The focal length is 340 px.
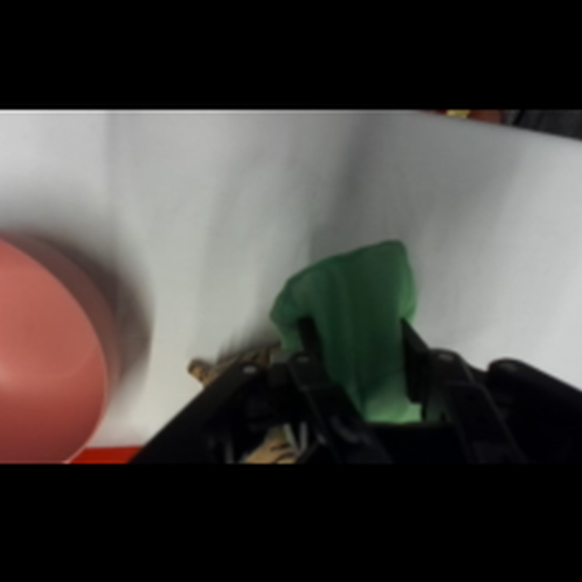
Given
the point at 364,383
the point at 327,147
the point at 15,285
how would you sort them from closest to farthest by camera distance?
1. the point at 364,383
2. the point at 327,147
3. the point at 15,285

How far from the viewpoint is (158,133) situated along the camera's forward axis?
0.223m

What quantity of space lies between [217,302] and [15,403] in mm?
176

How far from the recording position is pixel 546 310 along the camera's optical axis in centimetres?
24.6

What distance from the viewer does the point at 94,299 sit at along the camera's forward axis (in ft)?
0.694

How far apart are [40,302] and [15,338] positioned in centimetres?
3.8

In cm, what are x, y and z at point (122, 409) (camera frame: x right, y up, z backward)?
(-13.6, -9.5, -27.6)

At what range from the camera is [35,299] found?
0.253m

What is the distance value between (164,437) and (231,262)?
17.0cm

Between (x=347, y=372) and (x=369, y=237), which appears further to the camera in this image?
(x=369, y=237)

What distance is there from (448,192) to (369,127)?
6.8 centimetres

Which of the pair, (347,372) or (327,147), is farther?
(327,147)

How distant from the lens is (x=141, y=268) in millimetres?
246

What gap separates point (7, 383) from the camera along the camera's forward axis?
0.877 ft

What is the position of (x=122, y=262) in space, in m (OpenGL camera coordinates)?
(-0.121, 0.020, -0.245)

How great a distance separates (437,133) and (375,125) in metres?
0.041

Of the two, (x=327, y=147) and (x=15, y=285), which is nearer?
(x=327, y=147)

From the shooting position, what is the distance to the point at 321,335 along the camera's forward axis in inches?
5.66

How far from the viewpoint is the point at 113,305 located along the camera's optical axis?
254 millimetres

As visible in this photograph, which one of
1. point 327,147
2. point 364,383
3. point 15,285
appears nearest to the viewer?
point 364,383

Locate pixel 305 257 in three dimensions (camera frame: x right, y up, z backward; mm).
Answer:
(10, 24, -240)

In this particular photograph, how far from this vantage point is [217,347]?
0.852 ft

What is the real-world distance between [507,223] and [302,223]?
14.1cm
